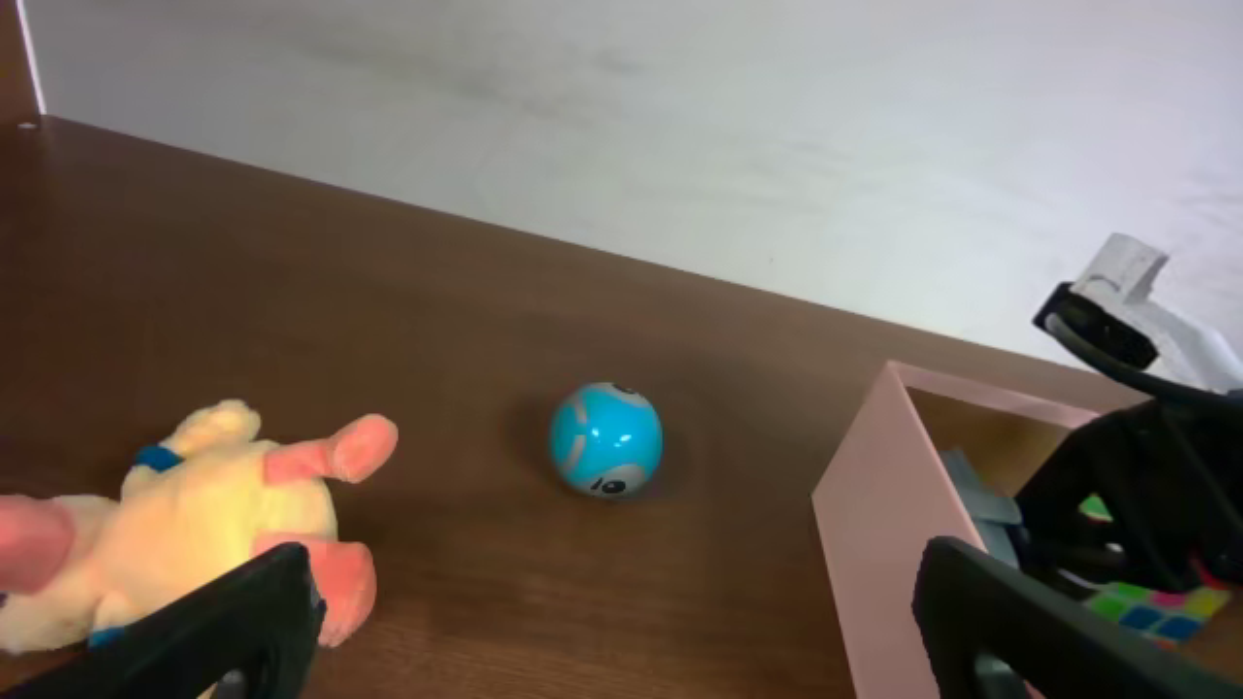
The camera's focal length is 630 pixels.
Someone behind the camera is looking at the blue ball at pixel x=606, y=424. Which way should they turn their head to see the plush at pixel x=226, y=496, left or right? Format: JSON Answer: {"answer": "left"}
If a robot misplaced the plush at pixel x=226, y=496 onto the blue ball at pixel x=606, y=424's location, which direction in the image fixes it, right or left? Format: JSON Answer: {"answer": "left"}
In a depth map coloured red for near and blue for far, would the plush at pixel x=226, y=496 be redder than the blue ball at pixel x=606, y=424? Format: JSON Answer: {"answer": "yes"}
